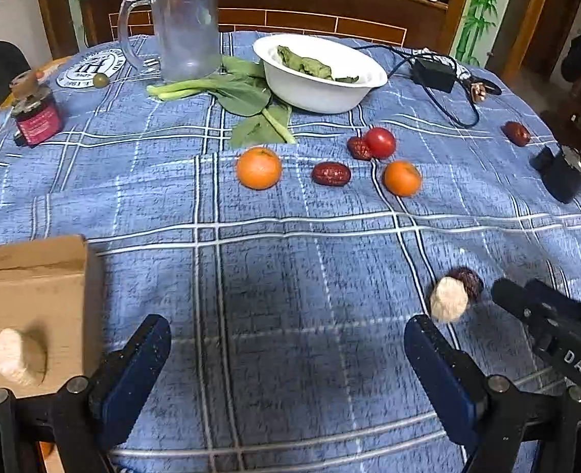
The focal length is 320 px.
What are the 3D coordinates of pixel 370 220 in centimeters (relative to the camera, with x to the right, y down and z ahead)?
(6.4, -1.3, 24.5)

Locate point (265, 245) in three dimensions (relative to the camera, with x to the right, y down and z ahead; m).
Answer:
(-0.018, 0.007, 0.222)

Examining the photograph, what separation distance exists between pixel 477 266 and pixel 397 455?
6.22 inches

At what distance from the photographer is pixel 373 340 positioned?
0.619ft

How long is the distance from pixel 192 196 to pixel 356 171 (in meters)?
0.14

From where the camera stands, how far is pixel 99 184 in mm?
241

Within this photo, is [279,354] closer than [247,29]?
Yes

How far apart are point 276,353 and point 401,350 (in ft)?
0.27

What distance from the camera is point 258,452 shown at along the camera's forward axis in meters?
0.14

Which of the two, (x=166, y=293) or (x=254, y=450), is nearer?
(x=254, y=450)

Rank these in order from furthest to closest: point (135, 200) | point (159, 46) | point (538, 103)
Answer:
point (538, 103) → point (159, 46) → point (135, 200)

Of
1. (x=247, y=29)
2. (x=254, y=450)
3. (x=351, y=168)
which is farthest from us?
(x=247, y=29)

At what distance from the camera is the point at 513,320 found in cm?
20.0

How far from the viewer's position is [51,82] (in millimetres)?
352

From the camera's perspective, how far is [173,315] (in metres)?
0.18

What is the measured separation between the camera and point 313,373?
0.17 m

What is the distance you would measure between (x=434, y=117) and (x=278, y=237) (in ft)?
0.90

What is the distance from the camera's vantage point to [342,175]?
0.26 m

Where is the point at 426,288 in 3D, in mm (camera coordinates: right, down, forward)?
(100, 38, 214)

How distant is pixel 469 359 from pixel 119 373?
4.00 inches

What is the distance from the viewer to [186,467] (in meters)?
0.13

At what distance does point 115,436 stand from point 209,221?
18.2 cm

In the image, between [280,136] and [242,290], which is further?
[280,136]
